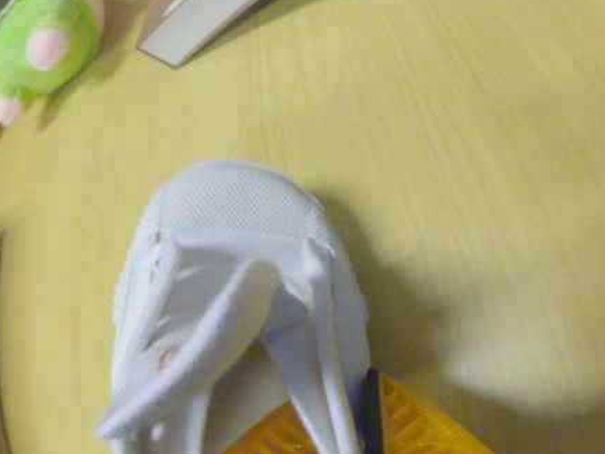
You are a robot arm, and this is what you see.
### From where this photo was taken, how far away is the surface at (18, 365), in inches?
~11.5 in.

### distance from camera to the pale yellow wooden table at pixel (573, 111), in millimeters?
~173 mm.

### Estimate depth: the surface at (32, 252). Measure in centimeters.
~33.2 cm.

